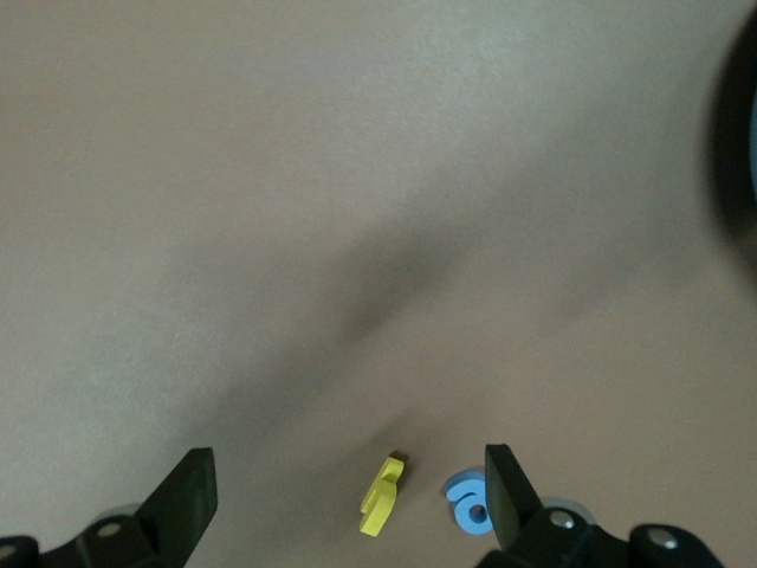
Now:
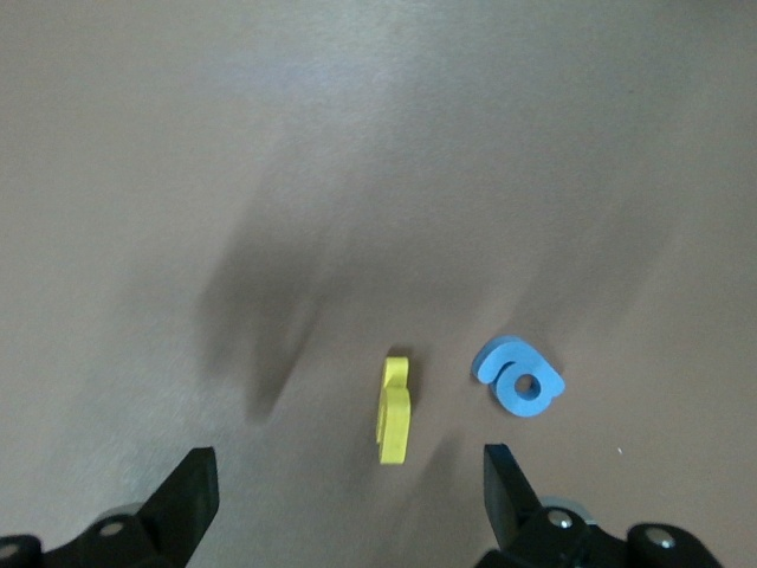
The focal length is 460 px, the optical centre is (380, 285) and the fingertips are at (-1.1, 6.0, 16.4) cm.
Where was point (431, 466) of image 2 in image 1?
[395, 550]
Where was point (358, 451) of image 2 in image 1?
[344, 512]
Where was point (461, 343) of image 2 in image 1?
[444, 466]
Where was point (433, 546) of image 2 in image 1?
out of view
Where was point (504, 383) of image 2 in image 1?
[462, 506]
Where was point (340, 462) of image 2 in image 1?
[330, 514]
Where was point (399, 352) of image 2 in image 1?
[399, 456]
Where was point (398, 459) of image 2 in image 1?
[373, 533]
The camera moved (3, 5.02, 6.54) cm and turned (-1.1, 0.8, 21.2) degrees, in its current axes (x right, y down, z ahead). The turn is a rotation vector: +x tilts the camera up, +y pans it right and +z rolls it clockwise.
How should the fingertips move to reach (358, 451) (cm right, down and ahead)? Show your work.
In image 1: (344, 512)
Lens distortion: small
Corrected for the turn = (344, 512) rotated by (1.1, -0.8, -21.2) degrees = (420, 500)
Shift in x = 420 − 358 = 62 px
Pixels from centre = 420 − 380 = 40 px
Depth = (focal length × move right − pixels from centre × move ahead) ÷ shift = (460 × 3 − 40 × 6.54) ÷ 62 = (1380 − 261.6) ÷ 62 = 1118.4 ÷ 62 = 18.0 cm
Right of the camera = (x − centre x) × depth ÷ focal length = (358 − 380) × 18.0 ÷ 460 = -0.9 cm
Down from the camera = (y − centre y) × depth ÷ focal length = (451 − 285) × 18.0 ÷ 460 = 6.5 cm
Offset = (right, down, depth) − fingertips = (-0.9, 6.5, 18.0) − (-1.1, 6.0, 16.4) = (0.2, 0.5, 1.6) cm
Between the fingers? no
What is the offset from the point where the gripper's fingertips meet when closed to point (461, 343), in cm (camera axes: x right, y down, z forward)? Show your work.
In image 1: (444, 466)
Lens distortion: small
Corrected for the turn = (444, 466) rotated by (1.1, -0.8, -21.2) degrees = (496, 422)
Shift in y = 422 − 343 = 79 px
Pixels from centre = 422 − 285 = 137 px
Depth = (focal length × move down − pixels from centre × move ahead) ÷ shift = (460 × 5.02 − 137 × 6.54) ÷ 79 = (2309.2 − 895.98) ÷ 79 = 1413.22 ÷ 79 = 17.9 cm
Right of the camera = (x − centre x) × depth ÷ focal length = (461 − 380) × 17.9 ÷ 460 = 3.2 cm
Down from the camera = (y − centre y) × depth ÷ focal length = (343 − 285) × 17.9 ÷ 460 = 2.3 cm
Offset = (right, down, depth) − fingertips = (3.2, 2.3, 17.9) − (-1.1, 6.0, 16.4) = (4.3, -3.7, 1.5) cm
Between the fingers? no
